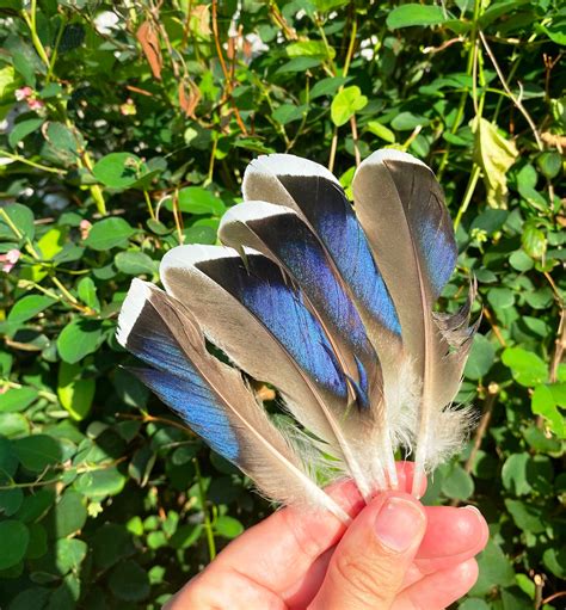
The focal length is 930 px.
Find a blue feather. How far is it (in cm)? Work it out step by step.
Location: (344, 242)
Endpoints: (302, 176), (399, 333)
Apparent size = √((399 - 302)² + (333 - 176)²) = 185 px
Physical size ≈ 5.9 cm
Depth = focal length · physical size / apparent size = 930 · 5.9 / 185 = 29.7 cm
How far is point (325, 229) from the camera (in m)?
0.296
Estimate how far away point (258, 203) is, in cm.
28.9
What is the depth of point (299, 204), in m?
0.295
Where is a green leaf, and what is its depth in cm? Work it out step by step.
Location: (493, 161)
Endpoints: (486, 119), (500, 207)
Apparent size = √((500 - 486)² + (207 - 119)²) = 89 px
Physical size ≈ 3.3 cm
Depth = focal length · physical size / apparent size = 930 · 3.3 / 89 = 34.5 cm
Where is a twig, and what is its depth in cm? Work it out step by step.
Location: (511, 93)
Endpoints: (479, 31), (542, 149)
Apparent size = √((542 - 479)² + (149 - 31)²) = 134 px
Physical size ≈ 5.1 cm
Depth = focal length · physical size / apparent size = 930 · 5.1 / 134 = 35.4 cm
